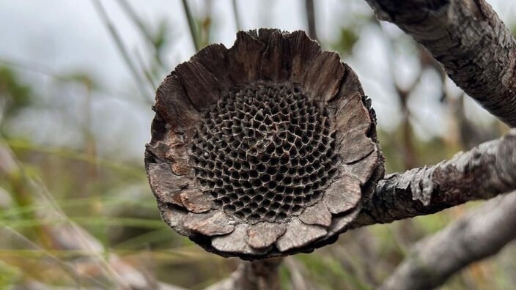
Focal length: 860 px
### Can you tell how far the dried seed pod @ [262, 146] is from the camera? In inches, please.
about 7.2 in

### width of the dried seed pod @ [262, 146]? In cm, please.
about 5.0 cm

